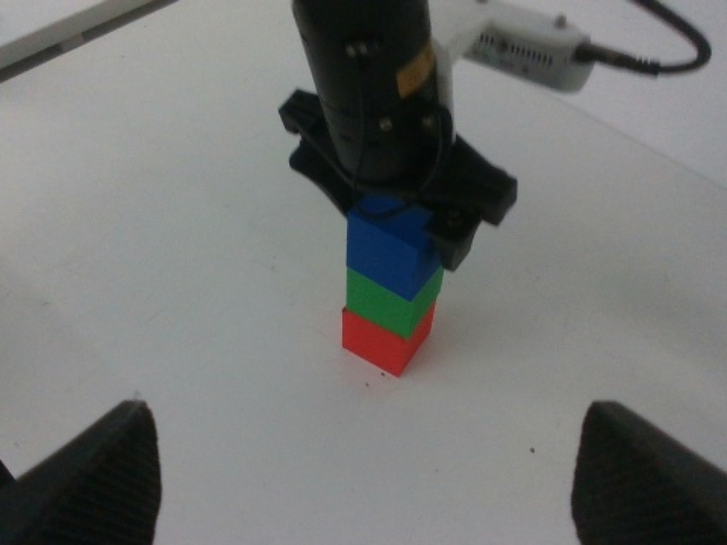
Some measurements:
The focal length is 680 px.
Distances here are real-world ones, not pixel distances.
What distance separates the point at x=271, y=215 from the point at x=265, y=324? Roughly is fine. Approx. 12cm
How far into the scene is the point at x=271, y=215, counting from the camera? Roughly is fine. Approx. 60cm
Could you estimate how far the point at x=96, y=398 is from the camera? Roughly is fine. Approx. 48cm
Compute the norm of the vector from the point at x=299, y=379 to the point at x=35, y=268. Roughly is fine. Approx. 24cm
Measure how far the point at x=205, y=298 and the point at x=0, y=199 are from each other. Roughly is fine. Approx. 22cm
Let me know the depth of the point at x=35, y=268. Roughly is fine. Approx. 55cm
